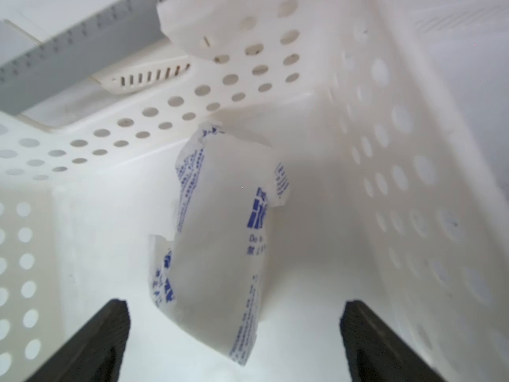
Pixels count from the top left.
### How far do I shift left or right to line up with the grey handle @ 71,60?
6.3 cm to the left

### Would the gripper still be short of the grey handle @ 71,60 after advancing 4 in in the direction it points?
no

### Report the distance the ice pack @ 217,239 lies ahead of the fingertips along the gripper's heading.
2.2 cm

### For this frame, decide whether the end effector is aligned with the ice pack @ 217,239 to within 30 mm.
yes

